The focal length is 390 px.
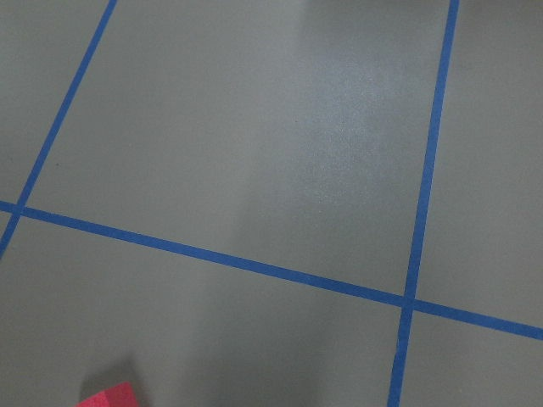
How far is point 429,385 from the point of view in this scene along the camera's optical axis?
0.336 meters

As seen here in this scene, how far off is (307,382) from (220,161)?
8.98 inches

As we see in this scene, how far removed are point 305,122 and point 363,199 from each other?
0.336ft

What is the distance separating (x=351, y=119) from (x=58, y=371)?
0.375 m

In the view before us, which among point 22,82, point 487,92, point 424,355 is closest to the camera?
point 424,355

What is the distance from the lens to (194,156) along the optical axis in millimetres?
412

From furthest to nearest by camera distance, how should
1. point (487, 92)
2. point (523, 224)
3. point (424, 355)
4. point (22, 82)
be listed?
point (22, 82) > point (487, 92) > point (523, 224) > point (424, 355)

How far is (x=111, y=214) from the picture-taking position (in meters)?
0.400

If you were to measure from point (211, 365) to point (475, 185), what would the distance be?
11.96 inches

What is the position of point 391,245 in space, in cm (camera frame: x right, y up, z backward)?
(11.4, -4.1, -37.2)

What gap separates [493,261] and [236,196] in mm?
251

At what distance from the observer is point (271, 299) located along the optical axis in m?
0.365

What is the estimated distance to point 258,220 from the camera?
1.273 ft

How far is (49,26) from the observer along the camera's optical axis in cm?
47.6

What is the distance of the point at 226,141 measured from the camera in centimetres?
41.5

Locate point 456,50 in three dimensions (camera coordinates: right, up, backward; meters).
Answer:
(0.202, 0.166, -0.427)

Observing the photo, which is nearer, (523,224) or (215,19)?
(523,224)

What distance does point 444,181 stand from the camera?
1.267 feet

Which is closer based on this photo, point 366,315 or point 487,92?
point 366,315

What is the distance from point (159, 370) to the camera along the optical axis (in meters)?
0.354

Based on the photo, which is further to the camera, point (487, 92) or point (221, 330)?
point (487, 92)

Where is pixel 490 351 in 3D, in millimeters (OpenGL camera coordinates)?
(191, -131, -340)

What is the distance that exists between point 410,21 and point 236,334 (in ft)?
1.267
